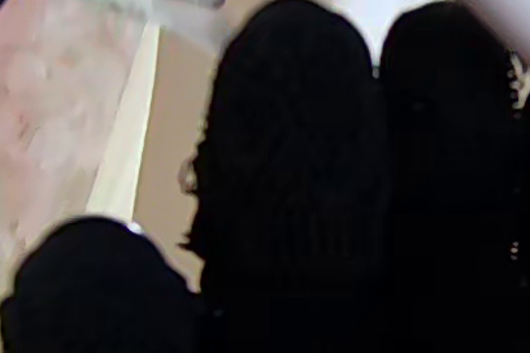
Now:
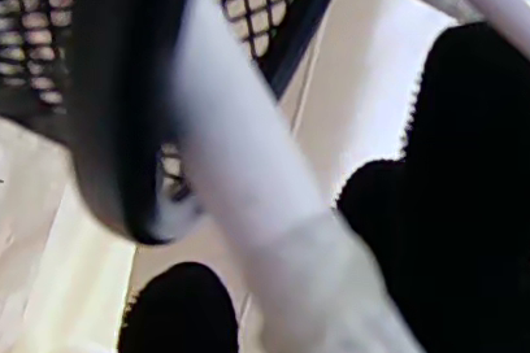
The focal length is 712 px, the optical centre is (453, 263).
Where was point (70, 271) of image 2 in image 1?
out of view
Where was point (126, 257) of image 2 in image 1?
out of view
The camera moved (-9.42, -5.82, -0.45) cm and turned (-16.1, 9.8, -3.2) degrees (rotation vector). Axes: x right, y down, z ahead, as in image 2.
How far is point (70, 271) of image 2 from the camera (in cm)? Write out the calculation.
Match in image 1: out of view, so can't triangulate
Depth by eye ≈ 34.6 cm
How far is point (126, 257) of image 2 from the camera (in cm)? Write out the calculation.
Match in image 1: out of view, so can't triangulate
Depth by eye ≈ 34.5 cm
